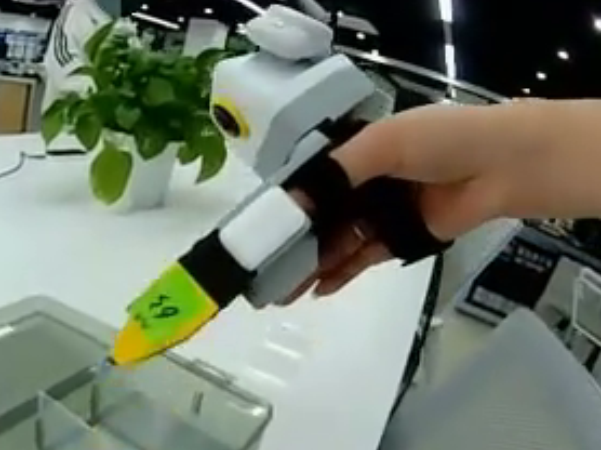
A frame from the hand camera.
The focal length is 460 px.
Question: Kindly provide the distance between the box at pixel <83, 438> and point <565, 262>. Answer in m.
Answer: 2.974 metres

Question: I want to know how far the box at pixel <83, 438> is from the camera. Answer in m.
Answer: 0.223 metres

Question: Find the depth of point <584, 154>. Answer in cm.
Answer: 19.9 centimetres

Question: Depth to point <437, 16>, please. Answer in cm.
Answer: 506.1 centimetres

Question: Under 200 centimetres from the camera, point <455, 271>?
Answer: Yes

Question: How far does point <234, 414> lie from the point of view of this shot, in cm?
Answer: 29.3 centimetres

